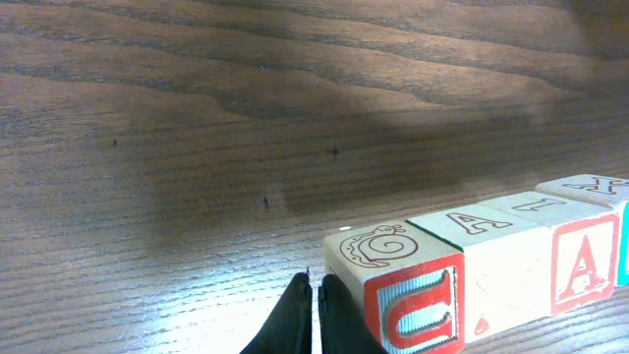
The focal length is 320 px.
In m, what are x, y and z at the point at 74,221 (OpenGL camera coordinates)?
(-0.091, -0.017, -0.118)

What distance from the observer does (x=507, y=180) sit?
17.3 centimetres

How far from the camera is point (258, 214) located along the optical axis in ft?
0.448

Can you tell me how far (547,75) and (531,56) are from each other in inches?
0.61

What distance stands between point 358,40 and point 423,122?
50mm

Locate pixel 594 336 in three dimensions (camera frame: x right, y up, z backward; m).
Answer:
(0.170, -0.098, -0.194)

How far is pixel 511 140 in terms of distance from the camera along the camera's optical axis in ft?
0.567

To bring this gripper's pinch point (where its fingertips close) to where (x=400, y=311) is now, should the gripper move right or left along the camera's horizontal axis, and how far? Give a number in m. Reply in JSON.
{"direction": "right", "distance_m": 0.021}

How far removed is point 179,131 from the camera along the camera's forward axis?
0.417 ft

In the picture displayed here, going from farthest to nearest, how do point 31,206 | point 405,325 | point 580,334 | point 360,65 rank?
1. point 580,334
2. point 360,65
3. point 31,206
4. point 405,325

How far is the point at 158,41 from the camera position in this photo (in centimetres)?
12.4

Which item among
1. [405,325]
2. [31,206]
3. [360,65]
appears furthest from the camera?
[360,65]

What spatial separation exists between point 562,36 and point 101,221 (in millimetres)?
251

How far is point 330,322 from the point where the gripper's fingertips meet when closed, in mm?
31

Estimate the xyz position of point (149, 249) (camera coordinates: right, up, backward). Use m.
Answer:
(-0.066, -0.028, -0.125)

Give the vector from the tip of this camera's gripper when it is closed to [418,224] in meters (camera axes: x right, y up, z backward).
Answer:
(0.033, 0.019, -0.005)

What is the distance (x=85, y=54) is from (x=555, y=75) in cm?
23.2

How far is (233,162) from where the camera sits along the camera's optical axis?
5.24 inches

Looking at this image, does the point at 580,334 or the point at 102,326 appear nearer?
the point at 102,326

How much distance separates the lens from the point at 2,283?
0.369ft

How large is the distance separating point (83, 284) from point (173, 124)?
0.069m

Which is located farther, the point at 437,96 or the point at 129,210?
the point at 437,96

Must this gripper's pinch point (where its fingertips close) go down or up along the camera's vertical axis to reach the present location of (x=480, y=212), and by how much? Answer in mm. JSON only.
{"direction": "up", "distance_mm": 22}

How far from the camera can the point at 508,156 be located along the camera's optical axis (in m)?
0.173

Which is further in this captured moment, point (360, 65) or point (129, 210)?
point (360, 65)

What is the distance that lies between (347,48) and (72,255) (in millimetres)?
140

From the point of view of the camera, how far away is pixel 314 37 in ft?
0.463
